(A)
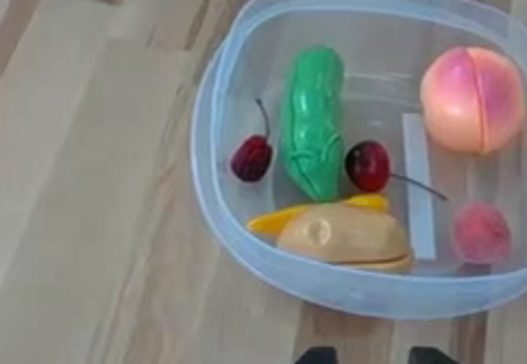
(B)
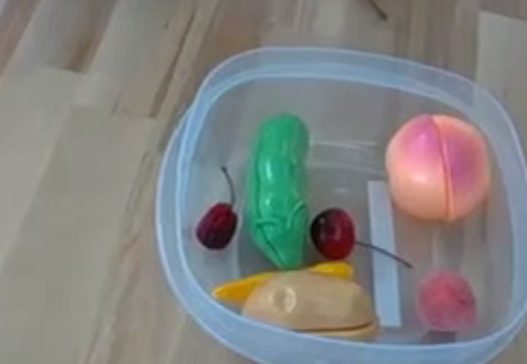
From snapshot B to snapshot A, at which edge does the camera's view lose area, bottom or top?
top
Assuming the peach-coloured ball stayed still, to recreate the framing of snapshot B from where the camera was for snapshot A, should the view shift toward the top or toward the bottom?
toward the top
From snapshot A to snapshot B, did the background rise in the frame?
no
